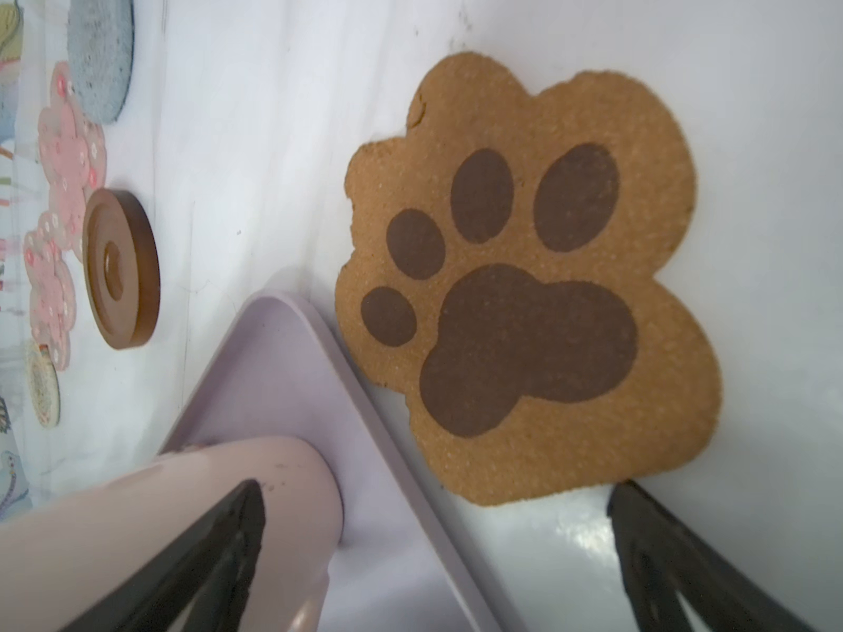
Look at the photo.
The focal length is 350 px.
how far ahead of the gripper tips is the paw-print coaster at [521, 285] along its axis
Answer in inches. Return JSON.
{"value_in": 1.3}

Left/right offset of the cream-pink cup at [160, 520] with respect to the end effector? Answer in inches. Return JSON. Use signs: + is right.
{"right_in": -3.1}

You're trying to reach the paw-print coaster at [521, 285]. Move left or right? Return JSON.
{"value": "right"}

